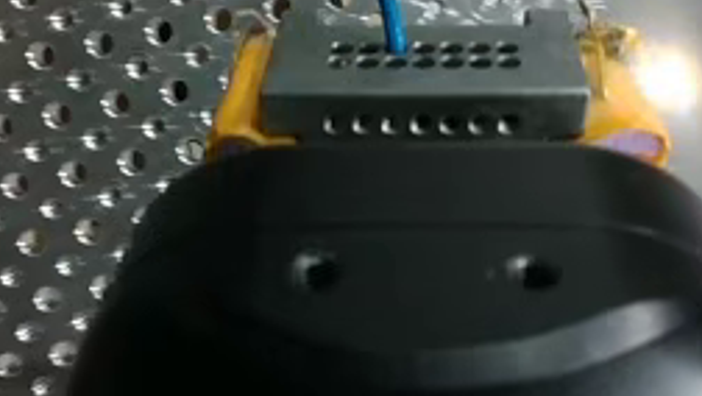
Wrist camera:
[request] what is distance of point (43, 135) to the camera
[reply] Maybe 28.5 centimeters.
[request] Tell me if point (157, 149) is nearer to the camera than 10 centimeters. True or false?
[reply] False
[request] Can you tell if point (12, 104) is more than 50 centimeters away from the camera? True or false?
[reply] False
